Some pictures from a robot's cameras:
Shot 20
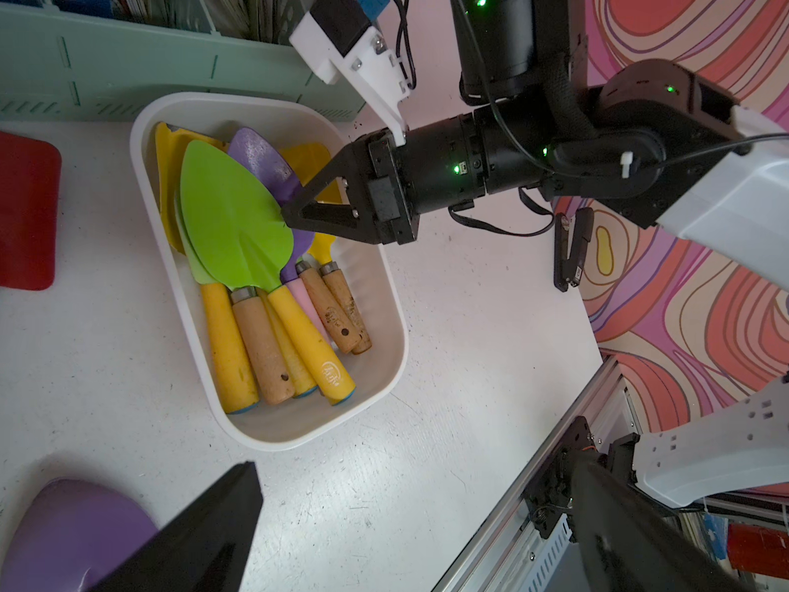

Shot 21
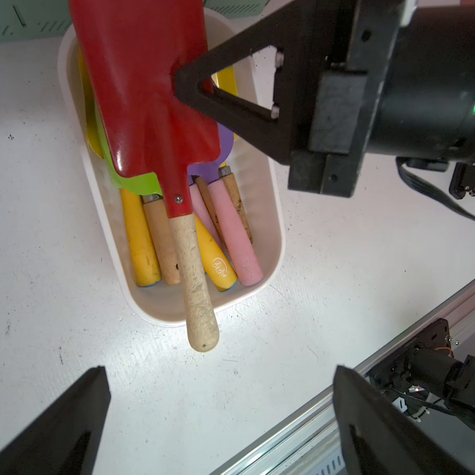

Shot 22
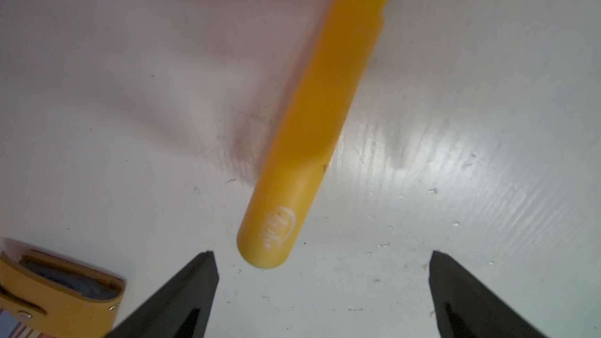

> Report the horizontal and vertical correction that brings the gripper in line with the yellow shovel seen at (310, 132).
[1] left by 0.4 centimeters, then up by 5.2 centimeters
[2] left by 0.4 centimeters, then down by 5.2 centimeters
1
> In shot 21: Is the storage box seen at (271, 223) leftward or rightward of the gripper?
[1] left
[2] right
2
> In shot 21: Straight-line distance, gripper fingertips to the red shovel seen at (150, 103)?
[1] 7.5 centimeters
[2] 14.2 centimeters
2
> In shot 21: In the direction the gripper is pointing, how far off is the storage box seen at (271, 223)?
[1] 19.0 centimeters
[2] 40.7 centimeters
1
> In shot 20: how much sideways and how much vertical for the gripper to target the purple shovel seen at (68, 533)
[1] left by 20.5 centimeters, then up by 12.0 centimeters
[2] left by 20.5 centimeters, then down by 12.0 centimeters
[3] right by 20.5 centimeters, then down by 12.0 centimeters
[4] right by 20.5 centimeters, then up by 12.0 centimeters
2
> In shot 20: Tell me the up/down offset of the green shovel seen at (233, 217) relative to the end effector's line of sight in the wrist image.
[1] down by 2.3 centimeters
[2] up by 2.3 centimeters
2
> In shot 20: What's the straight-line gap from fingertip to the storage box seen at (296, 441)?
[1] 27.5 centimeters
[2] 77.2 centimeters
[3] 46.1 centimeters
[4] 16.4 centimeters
4
